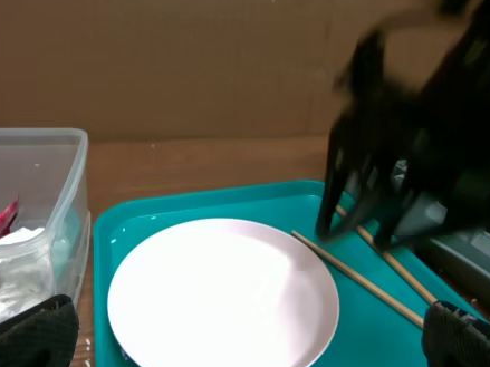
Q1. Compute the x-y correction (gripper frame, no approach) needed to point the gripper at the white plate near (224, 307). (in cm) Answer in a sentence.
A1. It's 2.3 cm left and 15.2 cm down in the gripper's frame.

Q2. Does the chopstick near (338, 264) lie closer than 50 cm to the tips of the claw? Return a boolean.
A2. True

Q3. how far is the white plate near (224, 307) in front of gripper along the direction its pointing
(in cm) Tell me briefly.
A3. 15.9 cm ahead.

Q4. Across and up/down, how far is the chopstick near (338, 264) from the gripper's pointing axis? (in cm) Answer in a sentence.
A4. To center the chopstick near (338, 264) on the tool axis, the gripper moves 8.6 cm right and 15.6 cm down.

